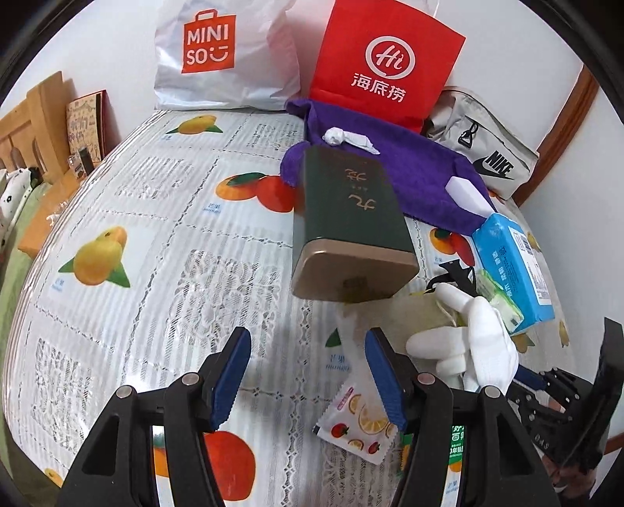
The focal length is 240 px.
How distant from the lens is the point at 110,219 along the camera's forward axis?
0.172m

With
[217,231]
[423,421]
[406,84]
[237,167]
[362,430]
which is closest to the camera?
[423,421]

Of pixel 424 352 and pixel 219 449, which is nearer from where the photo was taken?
pixel 219 449

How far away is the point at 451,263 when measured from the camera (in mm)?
200

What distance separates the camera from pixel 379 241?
147 millimetres

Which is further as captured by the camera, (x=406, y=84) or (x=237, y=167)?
(x=406, y=84)

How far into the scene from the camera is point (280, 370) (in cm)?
15.0

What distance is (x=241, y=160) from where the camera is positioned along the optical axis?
9.89 inches

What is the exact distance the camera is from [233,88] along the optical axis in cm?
26.8

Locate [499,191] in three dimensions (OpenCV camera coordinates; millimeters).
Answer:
(467, -194, 425)

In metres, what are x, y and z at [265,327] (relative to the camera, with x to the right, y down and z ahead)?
(-0.030, 0.040, 0.163)

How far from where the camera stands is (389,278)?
0.159 meters

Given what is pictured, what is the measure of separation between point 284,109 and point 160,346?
38.5cm

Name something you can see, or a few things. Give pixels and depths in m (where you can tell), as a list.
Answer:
- fruit-print sachet [359, 421]: 0.141 m
- dark green box [347, 222]: 0.148 m
- red paper bag [382, 62]
- fruit-print tablecloth [156, 242]: 0.174 m
- white Miniso bag [218, 55]

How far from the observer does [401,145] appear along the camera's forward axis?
0.367 metres

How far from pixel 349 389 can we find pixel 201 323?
4.45 inches

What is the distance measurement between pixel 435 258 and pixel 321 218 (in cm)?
16.9

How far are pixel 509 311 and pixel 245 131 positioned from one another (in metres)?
0.388
